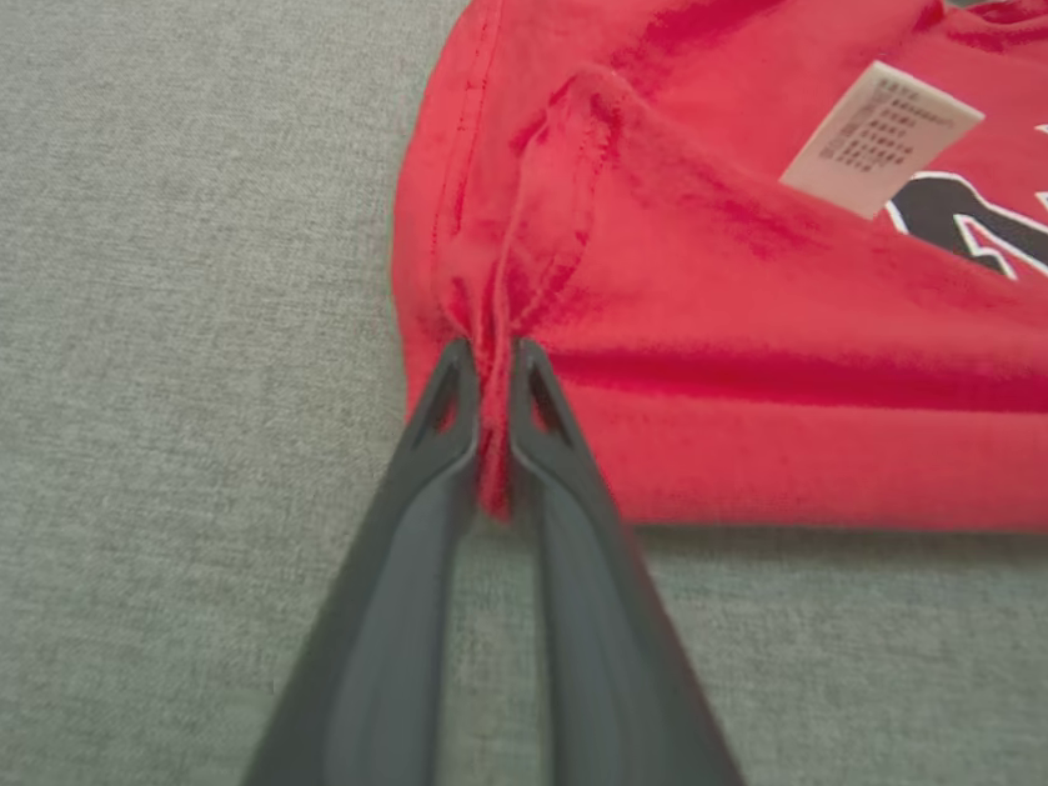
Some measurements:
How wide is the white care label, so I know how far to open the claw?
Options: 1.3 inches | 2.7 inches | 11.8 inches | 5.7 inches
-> 1.3 inches
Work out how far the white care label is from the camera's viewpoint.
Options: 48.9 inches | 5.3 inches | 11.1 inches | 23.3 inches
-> 5.3 inches
